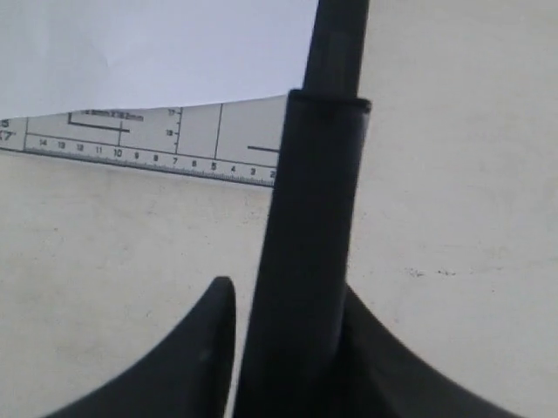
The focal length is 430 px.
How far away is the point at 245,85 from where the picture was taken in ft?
0.693

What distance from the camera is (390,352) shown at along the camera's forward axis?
7.9 cm

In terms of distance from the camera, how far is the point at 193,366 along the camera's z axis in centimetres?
7.4

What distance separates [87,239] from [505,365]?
0.820ft

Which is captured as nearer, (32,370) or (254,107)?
(254,107)

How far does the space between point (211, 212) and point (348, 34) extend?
176 millimetres

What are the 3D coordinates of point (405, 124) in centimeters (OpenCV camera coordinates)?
(7.1, -3.7, 24.0)

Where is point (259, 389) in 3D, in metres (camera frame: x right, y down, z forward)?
(-0.003, 0.035, 0.076)

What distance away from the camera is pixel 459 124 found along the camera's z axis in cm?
23.6

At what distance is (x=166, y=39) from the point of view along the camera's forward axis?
21.4 centimetres

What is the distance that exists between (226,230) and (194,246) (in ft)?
0.070

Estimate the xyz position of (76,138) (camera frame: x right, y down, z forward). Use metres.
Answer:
(-0.104, -0.027, 0.223)

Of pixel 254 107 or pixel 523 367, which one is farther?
pixel 523 367

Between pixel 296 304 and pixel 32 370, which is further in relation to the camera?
pixel 32 370

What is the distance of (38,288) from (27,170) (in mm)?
74

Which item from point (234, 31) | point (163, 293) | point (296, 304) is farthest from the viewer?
point (163, 293)

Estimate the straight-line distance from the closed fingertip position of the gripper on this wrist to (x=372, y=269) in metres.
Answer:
0.135

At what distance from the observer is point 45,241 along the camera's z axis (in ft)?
0.879

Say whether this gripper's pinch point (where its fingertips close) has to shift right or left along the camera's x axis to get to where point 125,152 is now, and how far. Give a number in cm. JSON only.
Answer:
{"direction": "left", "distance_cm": 7.7}

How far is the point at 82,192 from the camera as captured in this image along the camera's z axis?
264 millimetres

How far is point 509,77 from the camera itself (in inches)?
9.16

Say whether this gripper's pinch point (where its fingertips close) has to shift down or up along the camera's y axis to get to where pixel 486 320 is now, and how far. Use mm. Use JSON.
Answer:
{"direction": "down", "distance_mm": 39}

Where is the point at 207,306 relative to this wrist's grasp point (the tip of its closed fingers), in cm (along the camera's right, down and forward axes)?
(-1.5, -0.6, -2.3)

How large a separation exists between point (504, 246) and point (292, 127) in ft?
0.641

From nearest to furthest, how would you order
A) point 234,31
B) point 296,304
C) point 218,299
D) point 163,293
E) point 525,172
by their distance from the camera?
point 296,304, point 218,299, point 234,31, point 525,172, point 163,293

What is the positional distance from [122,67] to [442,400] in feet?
0.670

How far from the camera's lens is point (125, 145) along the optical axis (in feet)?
0.722
